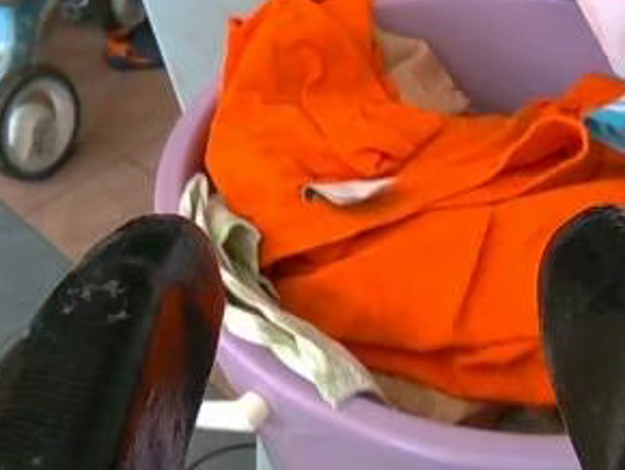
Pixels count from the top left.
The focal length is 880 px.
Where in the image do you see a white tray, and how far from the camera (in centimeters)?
This photo doesn't show any white tray.
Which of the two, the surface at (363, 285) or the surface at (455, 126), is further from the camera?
The surface at (455, 126)
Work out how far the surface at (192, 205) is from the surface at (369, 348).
9.7 cm
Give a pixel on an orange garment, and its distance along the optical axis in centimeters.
(488, 201), 37.5 cm
